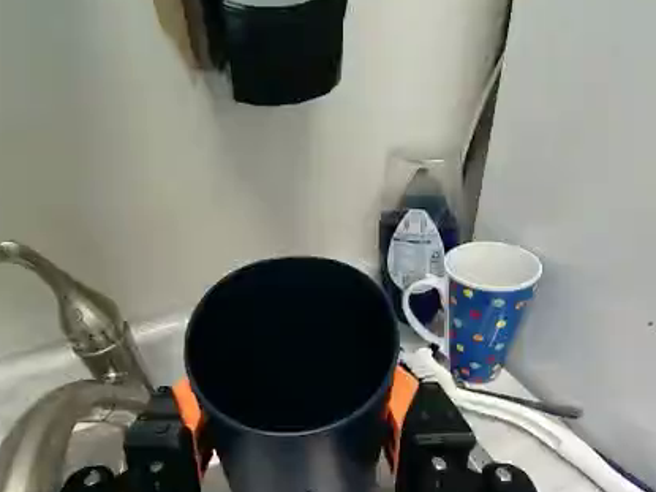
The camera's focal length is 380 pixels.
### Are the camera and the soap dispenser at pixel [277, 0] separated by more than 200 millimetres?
yes

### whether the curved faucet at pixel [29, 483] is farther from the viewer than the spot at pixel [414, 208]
no

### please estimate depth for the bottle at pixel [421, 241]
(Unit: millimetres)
419 millimetres

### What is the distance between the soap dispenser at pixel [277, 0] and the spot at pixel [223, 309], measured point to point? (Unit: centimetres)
22.6 centimetres

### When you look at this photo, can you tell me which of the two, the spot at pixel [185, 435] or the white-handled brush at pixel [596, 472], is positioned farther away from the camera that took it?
the white-handled brush at pixel [596, 472]

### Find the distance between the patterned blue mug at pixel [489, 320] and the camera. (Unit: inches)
14.5 inches

